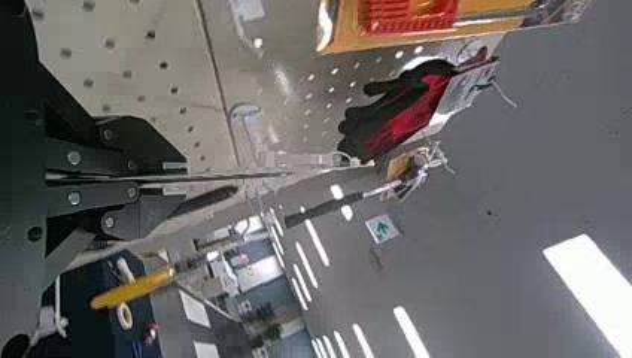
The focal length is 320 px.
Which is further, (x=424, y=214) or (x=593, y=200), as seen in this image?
(x=424, y=214)

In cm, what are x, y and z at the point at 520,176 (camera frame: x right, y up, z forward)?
(96.8, 2.9, 153.5)

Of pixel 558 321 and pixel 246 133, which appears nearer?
pixel 246 133

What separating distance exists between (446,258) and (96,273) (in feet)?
6.775

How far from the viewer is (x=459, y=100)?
1.378 feet

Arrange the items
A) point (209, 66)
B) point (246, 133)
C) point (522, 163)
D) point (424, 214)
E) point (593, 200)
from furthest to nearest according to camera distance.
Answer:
1. point (424, 214)
2. point (522, 163)
3. point (593, 200)
4. point (246, 133)
5. point (209, 66)

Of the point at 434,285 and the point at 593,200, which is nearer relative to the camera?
the point at 593,200

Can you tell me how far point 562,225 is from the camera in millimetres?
1407

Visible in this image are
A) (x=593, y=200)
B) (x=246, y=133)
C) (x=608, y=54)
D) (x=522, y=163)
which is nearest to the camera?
(x=246, y=133)

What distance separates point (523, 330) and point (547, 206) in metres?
0.783

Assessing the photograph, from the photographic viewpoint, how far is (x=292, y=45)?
1.010ft

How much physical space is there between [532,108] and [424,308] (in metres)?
1.863

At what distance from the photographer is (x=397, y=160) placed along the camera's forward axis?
511 millimetres

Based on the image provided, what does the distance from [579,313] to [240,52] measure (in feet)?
6.085

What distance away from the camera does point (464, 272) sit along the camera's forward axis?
6.901 ft

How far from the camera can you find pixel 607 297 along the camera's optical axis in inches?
48.78

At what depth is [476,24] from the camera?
249mm

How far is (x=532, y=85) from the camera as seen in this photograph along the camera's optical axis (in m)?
1.372

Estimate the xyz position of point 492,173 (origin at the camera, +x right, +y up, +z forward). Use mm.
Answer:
(916, 48, 1691)

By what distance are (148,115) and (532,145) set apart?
1603mm

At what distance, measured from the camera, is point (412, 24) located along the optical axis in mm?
217

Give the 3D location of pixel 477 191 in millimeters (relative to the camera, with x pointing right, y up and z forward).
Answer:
(900, -50, 1820)

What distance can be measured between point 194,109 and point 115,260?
165.4 cm
